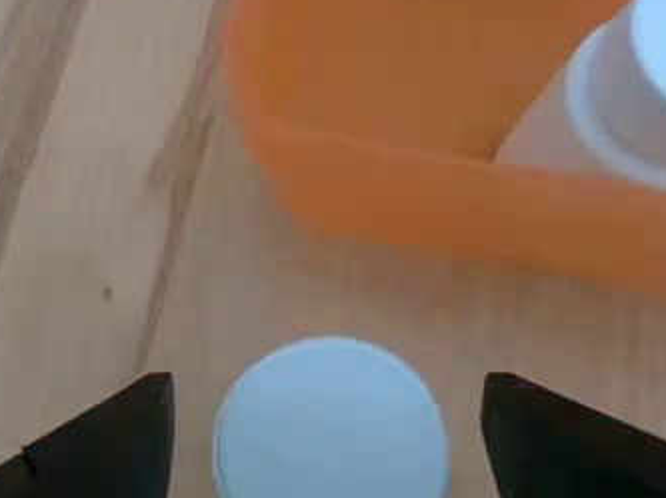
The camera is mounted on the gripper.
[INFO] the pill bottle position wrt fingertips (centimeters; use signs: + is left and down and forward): (+0, +0, -1)
